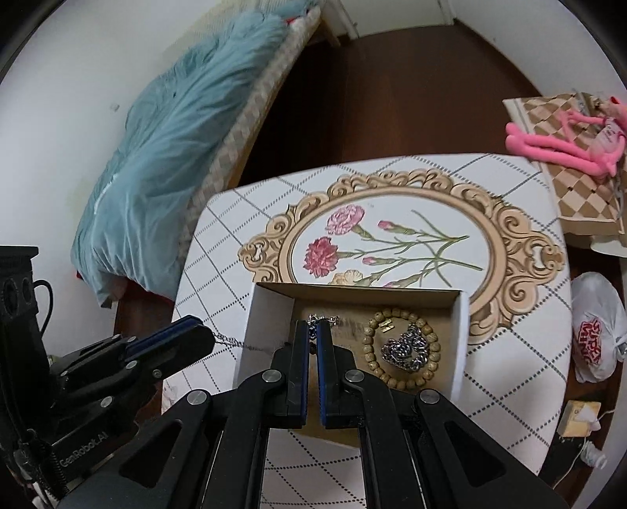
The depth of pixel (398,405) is 6.6 cm.
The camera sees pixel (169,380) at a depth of 33.4 cm.
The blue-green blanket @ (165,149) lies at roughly 40.3 cm from the camera.
